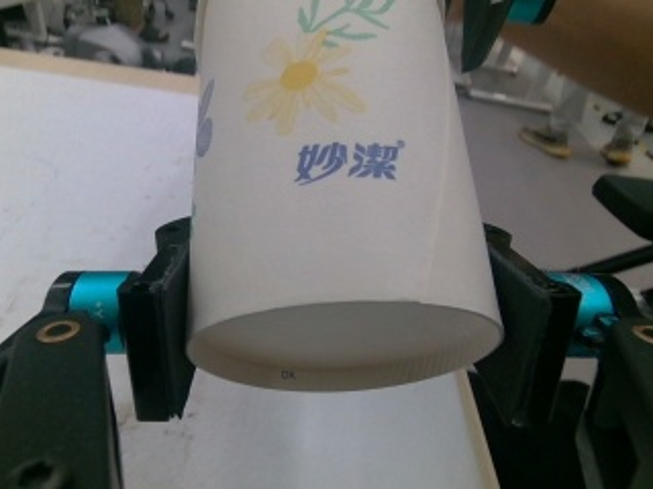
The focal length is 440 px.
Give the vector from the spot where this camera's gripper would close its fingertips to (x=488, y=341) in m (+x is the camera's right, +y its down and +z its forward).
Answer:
(0.031, 0.011, -0.028)

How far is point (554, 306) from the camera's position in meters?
0.079

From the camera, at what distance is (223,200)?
7.7 centimetres

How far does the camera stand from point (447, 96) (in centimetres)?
8.7

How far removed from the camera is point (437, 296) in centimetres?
7.0

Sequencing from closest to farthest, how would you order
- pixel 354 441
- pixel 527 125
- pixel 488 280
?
pixel 488 280 < pixel 354 441 < pixel 527 125

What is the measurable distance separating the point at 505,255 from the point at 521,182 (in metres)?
2.032

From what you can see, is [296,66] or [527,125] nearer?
[296,66]

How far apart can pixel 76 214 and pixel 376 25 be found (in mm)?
304

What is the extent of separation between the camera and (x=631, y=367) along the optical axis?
2.62 inches

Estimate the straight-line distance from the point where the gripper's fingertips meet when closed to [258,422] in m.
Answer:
0.137

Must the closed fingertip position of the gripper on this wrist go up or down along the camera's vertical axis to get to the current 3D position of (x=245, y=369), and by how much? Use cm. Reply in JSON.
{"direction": "down", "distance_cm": 1.9}

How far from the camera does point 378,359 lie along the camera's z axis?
0.302ft

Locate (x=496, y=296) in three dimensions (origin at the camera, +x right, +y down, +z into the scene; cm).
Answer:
(3.4, 1.0, 9.2)

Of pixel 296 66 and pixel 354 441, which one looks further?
pixel 354 441

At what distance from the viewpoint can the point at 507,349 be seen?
0.294 ft

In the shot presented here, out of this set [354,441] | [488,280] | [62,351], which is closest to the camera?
[62,351]

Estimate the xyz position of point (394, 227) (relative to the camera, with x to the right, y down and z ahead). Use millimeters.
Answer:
(10, -3, 70)

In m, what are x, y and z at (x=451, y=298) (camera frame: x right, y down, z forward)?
(0.020, 0.008, 0.072)

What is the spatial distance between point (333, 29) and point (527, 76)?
11.648 feet

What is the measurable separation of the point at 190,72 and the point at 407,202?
1.966 m

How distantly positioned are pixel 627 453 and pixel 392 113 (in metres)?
0.065

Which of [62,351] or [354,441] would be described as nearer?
[62,351]

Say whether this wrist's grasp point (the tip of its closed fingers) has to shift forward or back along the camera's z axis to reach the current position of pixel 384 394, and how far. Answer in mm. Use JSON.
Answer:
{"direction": "forward", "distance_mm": 133}

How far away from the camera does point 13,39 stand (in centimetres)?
206.7

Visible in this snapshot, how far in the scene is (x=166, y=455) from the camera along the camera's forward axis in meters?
0.197
